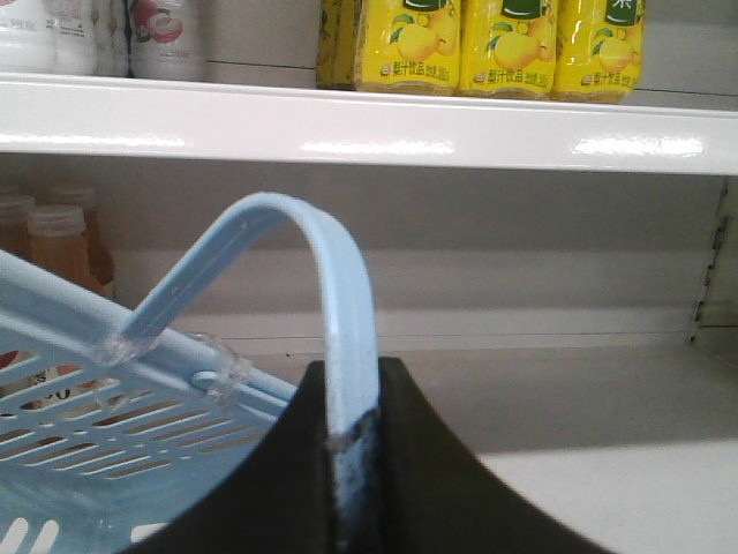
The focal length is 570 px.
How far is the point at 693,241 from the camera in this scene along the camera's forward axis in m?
0.70

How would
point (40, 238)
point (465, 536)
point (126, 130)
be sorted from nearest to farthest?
point (465, 536), point (126, 130), point (40, 238)

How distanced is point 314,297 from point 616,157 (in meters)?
0.42

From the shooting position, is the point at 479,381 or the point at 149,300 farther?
the point at 479,381

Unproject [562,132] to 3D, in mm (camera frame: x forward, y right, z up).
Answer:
(273, 98, 58)

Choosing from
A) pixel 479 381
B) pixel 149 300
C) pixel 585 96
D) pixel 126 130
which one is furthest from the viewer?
pixel 479 381

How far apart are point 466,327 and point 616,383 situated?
6.95 inches

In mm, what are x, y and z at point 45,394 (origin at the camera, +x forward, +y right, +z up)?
(217, -119, -54)

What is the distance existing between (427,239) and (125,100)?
0.45 m

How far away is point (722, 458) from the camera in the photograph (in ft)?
1.74

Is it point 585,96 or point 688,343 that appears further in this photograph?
point 688,343

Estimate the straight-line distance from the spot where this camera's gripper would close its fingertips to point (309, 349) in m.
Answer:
0.53

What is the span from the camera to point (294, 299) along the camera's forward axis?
654 millimetres

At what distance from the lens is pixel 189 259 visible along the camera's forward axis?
0.15 meters

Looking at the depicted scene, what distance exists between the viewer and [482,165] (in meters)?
0.27

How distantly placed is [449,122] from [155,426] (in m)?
0.19

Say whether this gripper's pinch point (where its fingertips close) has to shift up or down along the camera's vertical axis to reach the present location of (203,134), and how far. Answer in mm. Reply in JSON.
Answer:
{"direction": "up", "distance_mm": 82}

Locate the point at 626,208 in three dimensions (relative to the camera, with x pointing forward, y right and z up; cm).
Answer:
(67.9, 31.9, 5.4)

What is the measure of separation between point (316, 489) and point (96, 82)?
8.56 inches

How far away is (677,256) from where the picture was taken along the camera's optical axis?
27.91 inches

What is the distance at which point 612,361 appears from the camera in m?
0.70

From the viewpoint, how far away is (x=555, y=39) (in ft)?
1.13

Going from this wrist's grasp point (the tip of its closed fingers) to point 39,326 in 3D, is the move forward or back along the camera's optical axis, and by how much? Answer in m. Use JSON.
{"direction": "forward", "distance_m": 0.056}

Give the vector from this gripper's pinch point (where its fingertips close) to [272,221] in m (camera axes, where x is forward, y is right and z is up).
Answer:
(0.010, -0.020, 0.038)

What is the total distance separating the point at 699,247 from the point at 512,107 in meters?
0.57

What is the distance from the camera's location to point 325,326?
10.2 centimetres

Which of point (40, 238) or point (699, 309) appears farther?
point (699, 309)
